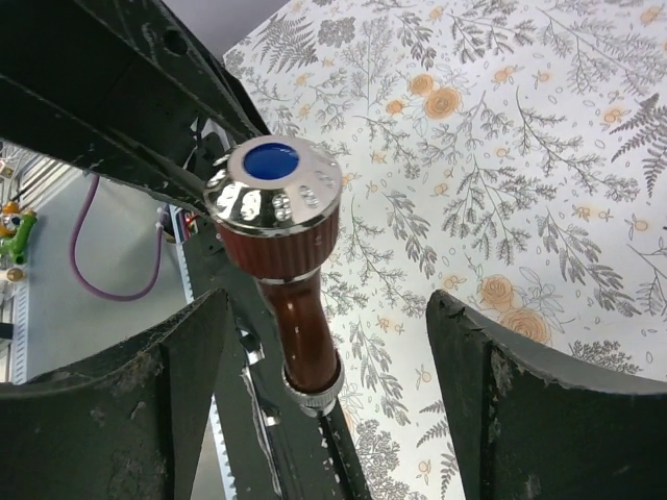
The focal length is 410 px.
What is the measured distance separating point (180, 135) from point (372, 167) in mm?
287

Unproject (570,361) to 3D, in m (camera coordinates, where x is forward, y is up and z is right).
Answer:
(0.084, -0.023, 0.049)

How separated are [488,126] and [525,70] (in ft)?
0.23

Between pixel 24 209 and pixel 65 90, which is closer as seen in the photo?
pixel 65 90

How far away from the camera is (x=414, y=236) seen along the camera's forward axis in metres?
0.41

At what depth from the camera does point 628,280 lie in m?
0.32

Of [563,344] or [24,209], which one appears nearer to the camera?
[563,344]

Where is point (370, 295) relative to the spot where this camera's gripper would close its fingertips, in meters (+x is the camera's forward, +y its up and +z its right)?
(0.267, -0.027, 0.042)

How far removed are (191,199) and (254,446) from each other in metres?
0.33

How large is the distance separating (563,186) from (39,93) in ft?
1.25

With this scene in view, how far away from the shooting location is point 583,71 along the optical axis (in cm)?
39.0

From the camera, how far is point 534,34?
1.401 ft

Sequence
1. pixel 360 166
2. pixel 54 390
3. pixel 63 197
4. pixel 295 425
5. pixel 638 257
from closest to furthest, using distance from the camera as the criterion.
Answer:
1. pixel 54 390
2. pixel 638 257
3. pixel 295 425
4. pixel 360 166
5. pixel 63 197

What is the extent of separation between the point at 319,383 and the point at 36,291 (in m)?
0.76

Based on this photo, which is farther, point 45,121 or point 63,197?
point 63,197

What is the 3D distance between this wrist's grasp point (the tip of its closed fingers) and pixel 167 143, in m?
0.12

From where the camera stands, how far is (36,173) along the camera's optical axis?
2.812 ft

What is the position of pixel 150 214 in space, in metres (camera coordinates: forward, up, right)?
(0.633, 0.058, -0.282)

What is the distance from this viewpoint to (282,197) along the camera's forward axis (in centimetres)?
10.4

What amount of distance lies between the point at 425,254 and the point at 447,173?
0.09 m

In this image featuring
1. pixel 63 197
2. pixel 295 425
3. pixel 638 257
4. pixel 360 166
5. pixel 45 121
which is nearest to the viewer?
pixel 45 121

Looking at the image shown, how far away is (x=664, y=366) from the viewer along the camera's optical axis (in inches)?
11.46

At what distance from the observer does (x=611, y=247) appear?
1.086 ft

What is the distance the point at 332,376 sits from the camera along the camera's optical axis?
0.14 m

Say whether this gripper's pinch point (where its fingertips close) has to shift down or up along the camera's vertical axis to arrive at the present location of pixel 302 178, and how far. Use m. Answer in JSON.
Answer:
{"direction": "up", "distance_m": 0.037}

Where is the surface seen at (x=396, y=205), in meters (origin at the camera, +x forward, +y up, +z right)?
(0.436, 0.049, 0.069)

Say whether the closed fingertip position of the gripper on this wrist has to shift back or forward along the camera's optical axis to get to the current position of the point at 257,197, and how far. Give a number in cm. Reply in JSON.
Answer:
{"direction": "back", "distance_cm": 4.5}
